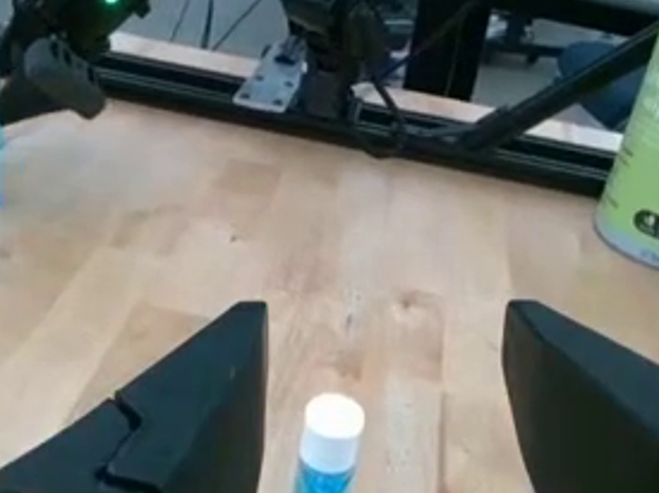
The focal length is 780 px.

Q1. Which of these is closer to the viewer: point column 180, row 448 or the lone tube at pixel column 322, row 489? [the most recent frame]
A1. Point column 180, row 448.

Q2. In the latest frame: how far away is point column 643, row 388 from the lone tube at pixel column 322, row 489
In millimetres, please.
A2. About 244 mm.

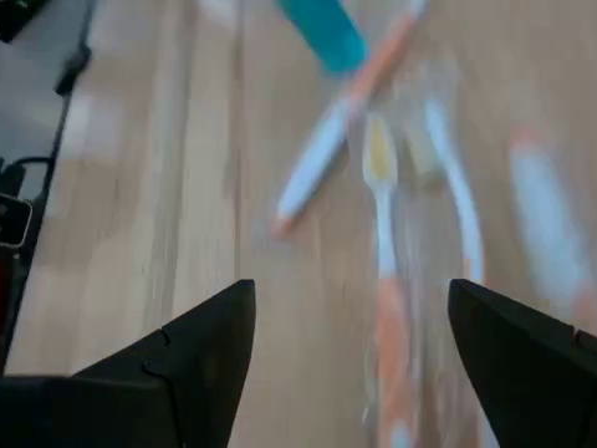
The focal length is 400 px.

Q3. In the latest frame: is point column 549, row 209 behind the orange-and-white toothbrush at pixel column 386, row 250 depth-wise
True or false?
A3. False.

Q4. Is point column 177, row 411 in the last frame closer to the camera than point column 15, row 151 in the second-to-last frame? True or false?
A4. True.

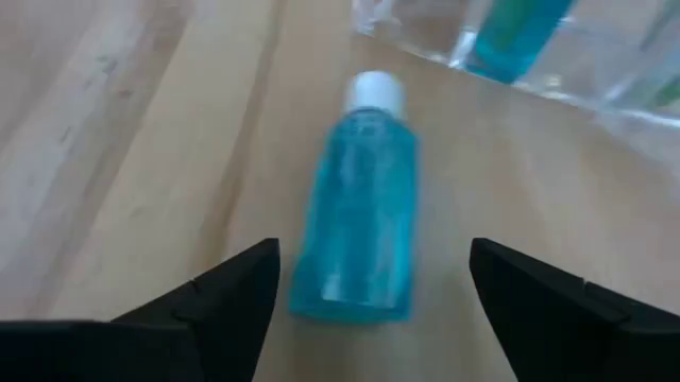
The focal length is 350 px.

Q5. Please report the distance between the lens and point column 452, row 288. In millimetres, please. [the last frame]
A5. About 107 mm.

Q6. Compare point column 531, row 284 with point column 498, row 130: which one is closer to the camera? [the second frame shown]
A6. Point column 531, row 284.

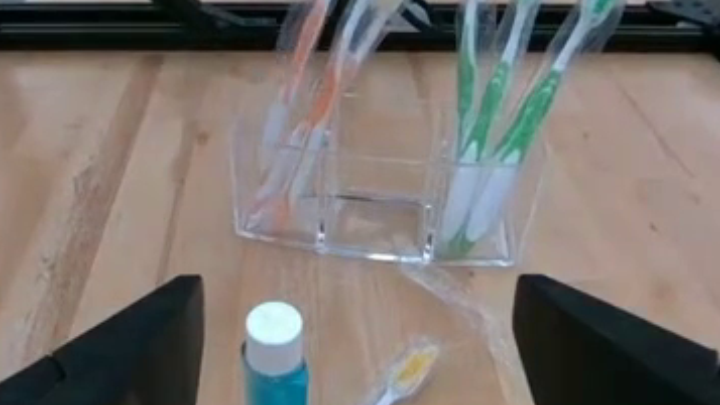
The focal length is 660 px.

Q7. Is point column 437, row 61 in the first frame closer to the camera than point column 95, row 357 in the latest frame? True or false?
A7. False.

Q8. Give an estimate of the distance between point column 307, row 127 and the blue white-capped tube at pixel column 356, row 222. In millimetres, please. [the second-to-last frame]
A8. About 54 mm.

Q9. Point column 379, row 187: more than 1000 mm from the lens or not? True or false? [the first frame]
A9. False.

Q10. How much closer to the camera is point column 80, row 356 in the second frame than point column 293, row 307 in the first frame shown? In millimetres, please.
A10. 256 mm.

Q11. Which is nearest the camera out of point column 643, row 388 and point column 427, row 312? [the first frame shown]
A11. Point column 643, row 388.

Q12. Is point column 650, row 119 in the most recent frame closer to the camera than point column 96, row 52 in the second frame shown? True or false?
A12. False.

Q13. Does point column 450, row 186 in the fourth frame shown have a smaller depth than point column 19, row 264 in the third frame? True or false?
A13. False.

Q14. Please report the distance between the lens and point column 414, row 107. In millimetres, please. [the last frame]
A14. About 553 mm.

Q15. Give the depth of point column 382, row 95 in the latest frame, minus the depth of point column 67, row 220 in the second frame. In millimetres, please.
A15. 247 mm.

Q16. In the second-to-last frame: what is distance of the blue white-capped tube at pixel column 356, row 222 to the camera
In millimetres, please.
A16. About 97 mm.

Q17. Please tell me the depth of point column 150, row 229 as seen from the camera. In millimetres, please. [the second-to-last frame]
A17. About 112 mm.

